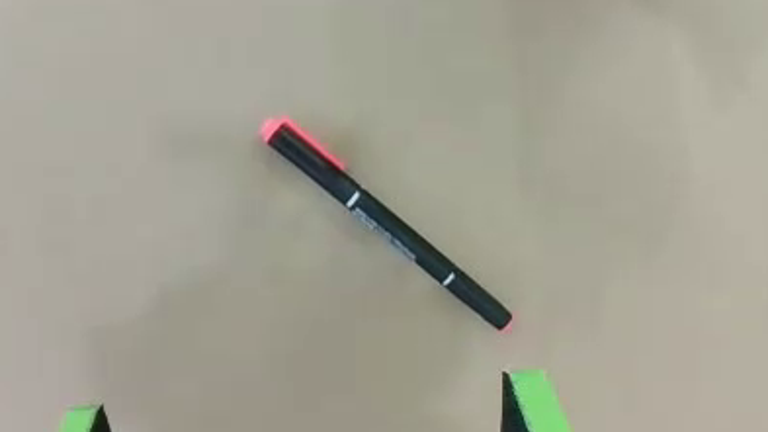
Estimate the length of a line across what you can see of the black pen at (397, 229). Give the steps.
Actual size ≈ 13.5 cm
Endpoints: (266, 122), (510, 320)
Size in pixels = √((510 − 266)² + (320 − 122)²) = 314 px
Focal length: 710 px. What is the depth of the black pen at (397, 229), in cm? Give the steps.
Distance from the camera = focal length × actual size / size in pixels = 710 × 13.5 / 314 = 30.5 cm
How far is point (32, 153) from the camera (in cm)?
30.6
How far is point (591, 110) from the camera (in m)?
0.301
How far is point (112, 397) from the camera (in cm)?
30.4
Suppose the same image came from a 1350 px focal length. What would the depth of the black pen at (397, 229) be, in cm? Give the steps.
Distance from the camera = focal length × actual size / size in pixels = 1350 × 13.5 / 314 = 58.0 cm
